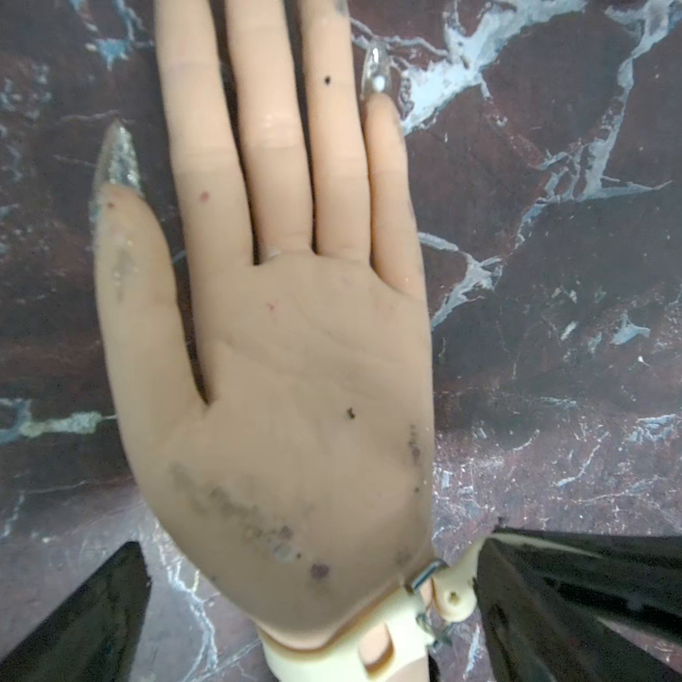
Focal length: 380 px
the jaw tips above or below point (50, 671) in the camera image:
Above.
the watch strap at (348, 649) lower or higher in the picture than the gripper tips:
Lower.
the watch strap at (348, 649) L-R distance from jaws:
Right 10 millimeters.
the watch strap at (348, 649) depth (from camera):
96 millimeters.
